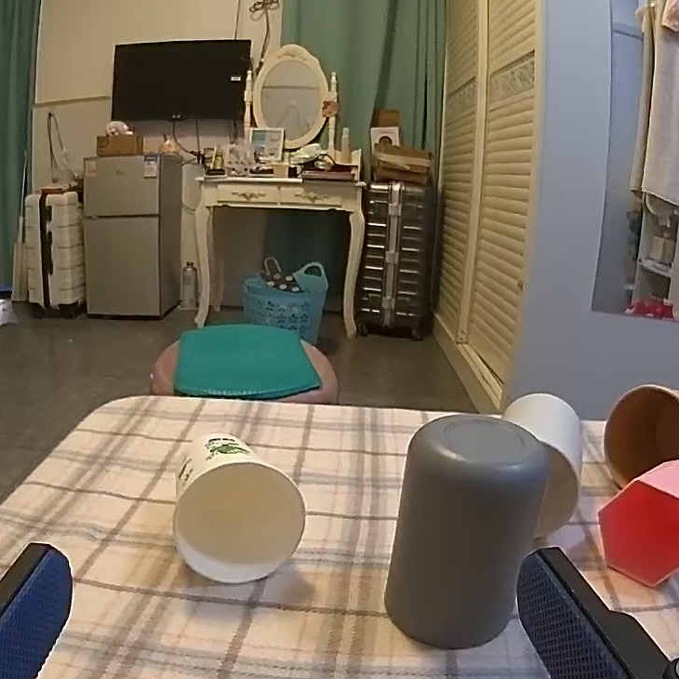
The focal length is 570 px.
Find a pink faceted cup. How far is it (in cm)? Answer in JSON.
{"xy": [656, 520], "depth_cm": 28.0}
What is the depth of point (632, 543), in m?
0.294
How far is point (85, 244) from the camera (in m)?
2.639
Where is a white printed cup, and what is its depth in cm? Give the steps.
Pixel: (237, 520)
Endpoints: (174, 505), (306, 514)
Apparent size = sqrt((306 - 174)^2 + (514 - 505)^2) = 132 px
Real size: about 7.0 cm
Depth = focal length * real size / apparent size = 570 * 7.0 / 132 = 30.2 cm
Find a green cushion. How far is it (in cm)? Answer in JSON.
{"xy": [246, 365], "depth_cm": 76.6}
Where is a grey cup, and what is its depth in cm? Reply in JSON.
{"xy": [465, 534], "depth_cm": 23.4}
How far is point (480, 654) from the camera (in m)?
0.250
